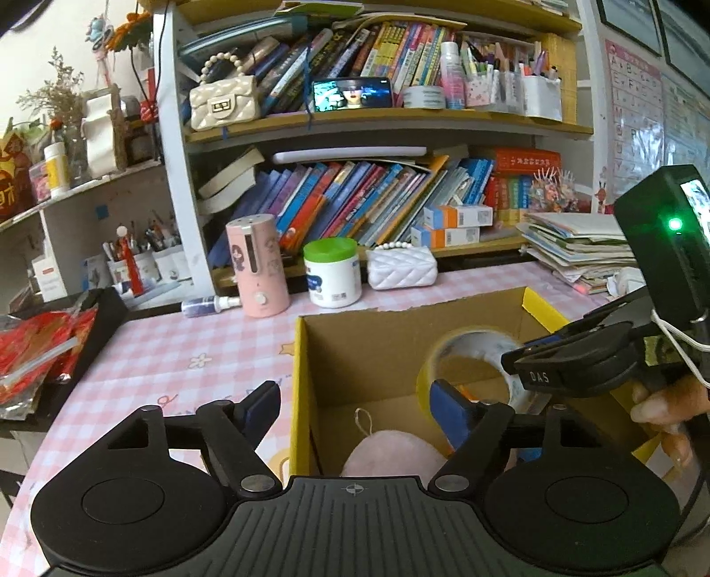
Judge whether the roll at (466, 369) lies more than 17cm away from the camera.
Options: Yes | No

Yes

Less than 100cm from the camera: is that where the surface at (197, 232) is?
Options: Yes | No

Yes

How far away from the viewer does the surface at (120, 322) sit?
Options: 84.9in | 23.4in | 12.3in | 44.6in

23.4in

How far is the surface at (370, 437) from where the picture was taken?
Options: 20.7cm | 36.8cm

20.7cm

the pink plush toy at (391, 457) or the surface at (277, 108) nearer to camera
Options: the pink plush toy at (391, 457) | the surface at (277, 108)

the pink plush toy at (391, 457)

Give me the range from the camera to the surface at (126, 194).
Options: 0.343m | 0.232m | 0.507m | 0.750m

0.750m

